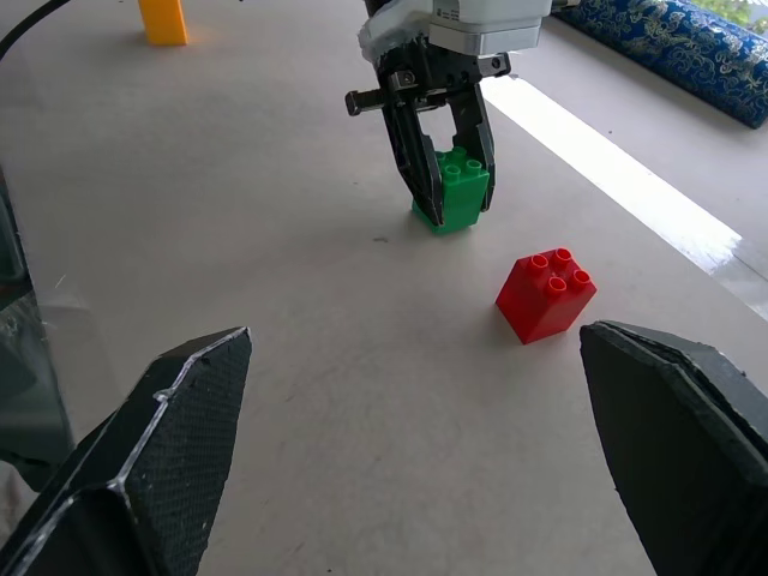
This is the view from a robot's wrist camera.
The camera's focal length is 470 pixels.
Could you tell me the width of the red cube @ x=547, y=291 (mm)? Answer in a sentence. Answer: I'd put it at 44 mm.
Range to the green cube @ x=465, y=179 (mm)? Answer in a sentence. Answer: I'd say 267 mm.
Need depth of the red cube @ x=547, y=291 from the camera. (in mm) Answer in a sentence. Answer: The red cube @ x=547, y=291 sits about 221 mm away.
